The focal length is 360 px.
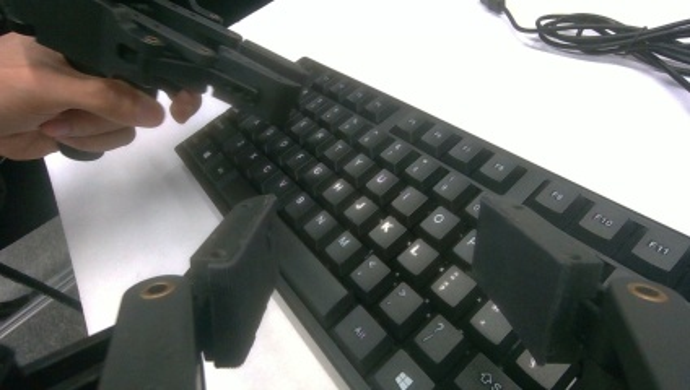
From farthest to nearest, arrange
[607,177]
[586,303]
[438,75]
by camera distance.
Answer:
[438,75]
[607,177]
[586,303]

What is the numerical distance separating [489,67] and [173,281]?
0.254 m

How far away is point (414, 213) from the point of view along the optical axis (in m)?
0.164

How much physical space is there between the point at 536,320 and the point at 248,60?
16.2 centimetres

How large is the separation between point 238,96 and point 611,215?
0.173 meters

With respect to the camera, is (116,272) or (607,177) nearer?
(607,177)

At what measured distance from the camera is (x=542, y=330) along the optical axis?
70 millimetres

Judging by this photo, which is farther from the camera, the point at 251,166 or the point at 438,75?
the point at 438,75

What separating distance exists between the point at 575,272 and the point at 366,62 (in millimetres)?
264

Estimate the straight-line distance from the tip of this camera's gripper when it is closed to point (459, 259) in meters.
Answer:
0.054

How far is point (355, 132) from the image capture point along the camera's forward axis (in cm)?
20.9

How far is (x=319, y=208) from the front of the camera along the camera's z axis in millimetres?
183

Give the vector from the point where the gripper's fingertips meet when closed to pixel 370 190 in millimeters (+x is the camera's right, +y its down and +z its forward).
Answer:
(4, -9, 67)

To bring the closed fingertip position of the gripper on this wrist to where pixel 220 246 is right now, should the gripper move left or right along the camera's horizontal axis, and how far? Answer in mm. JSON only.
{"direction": "left", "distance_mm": 34}

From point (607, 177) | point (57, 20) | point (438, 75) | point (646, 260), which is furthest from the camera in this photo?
point (438, 75)

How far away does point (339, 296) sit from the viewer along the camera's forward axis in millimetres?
149

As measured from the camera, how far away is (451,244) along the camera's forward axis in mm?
152

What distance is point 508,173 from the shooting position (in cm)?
16.2

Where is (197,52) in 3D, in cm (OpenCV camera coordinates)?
(-6.5, -6.3, 15.7)

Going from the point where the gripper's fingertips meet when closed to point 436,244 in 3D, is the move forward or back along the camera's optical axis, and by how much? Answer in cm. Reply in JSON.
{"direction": "forward", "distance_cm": 4.1}

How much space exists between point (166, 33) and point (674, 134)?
0.252 metres

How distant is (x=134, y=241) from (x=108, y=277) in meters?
0.026

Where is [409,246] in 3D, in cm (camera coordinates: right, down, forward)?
(2.9, 2.3, 15.8)

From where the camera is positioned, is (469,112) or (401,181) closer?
(401,181)

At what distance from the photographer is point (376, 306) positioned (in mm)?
143

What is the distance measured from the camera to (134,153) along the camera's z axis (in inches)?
11.68

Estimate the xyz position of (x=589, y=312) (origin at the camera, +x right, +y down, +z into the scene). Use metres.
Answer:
(0.046, 0.022, 0.065)
